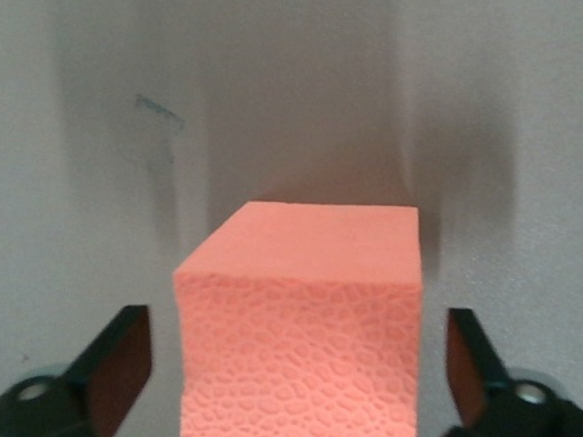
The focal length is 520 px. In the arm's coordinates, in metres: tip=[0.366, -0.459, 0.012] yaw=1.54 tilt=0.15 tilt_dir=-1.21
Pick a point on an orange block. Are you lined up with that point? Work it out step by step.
Orange block: pixel (300, 338)
Spot straight below the gripper: (298, 338)
Gap right in the picture ~ 0.010 m
Gap up in the picture ~ 0.024 m
Picture right, in the arm's axes = (cos(yaw), sin(yaw)) = (cos(1.54), sin(1.54)) = (0.031, 1.000)
Picture up, in the arm's axes = (-sin(yaw), cos(yaw)) = (-1.000, 0.031)
Move = gap right * picture right + gap up * picture up = 0.010 * (0.031, 1.000) + 0.024 * (-1.000, 0.031) = (-0.024, 0.011) m
New position = tip + move = (0.366, -0.459) + (-0.024, 0.011) = (0.342, -0.448) m
Distance to move = sqrt((-0.024)**2 + 0.011**2) = 0.026 m
Lined up (within 0.02 m)? 0.026 >= 0.02, so no
